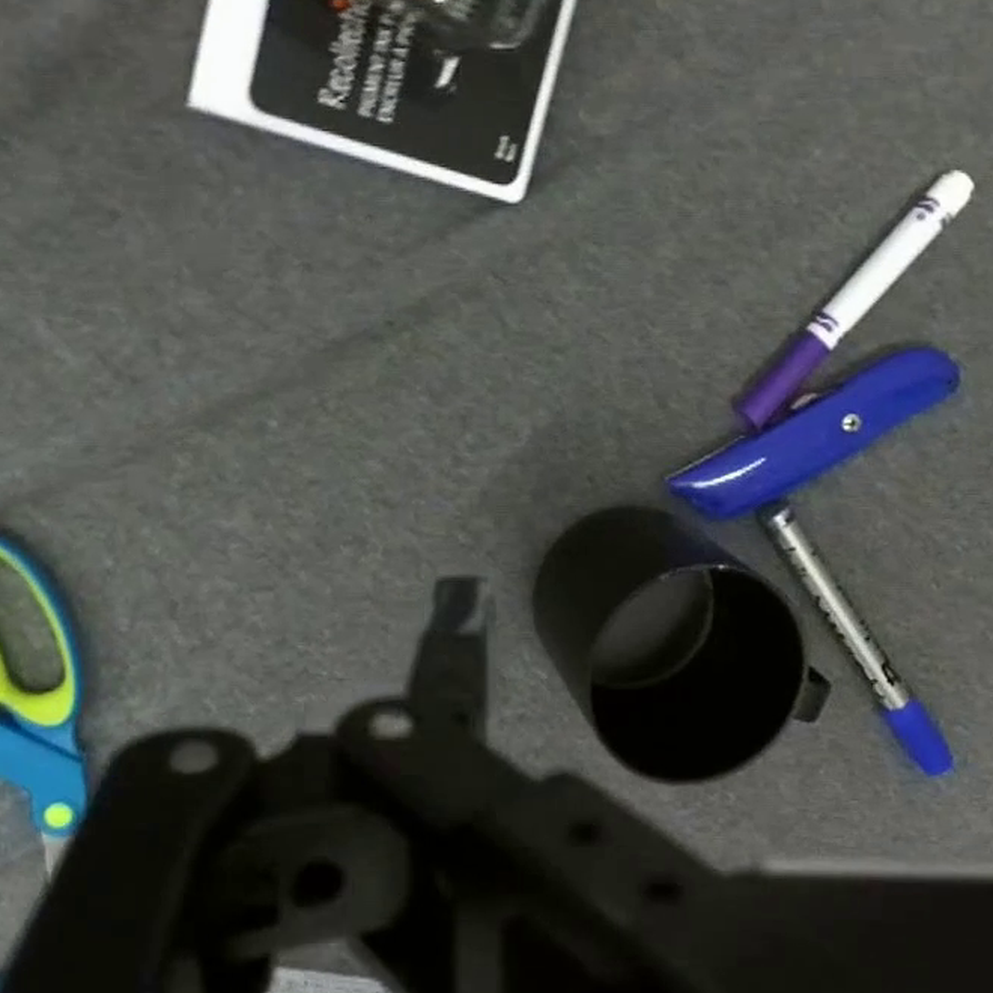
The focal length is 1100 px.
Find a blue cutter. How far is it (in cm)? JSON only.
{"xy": [834, 440], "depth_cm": 48.0}
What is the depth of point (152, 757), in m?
0.105
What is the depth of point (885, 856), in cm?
56.9
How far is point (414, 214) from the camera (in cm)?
42.7
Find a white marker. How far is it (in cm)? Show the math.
Location: (885, 274)
Edges: (747, 421), (967, 176)
Span in the image = sqrt((967 - 747)^2 + (421 - 176)^2) = 329 px
Actual span: about 14.2 cm
Distance = focal length * actual span / span in the image = 1100 * 14.2 / 329 = 47.5 cm
